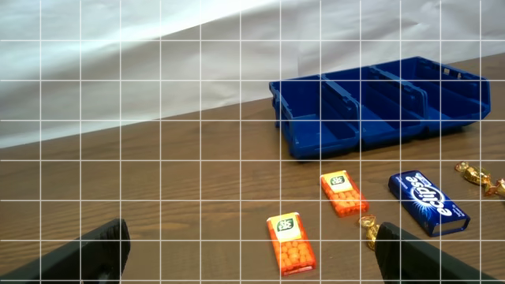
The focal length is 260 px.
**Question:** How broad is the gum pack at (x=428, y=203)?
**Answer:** 42 millimetres

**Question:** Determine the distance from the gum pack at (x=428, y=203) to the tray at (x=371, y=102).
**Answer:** 262 millimetres

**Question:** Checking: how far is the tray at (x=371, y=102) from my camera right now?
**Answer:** 482 millimetres

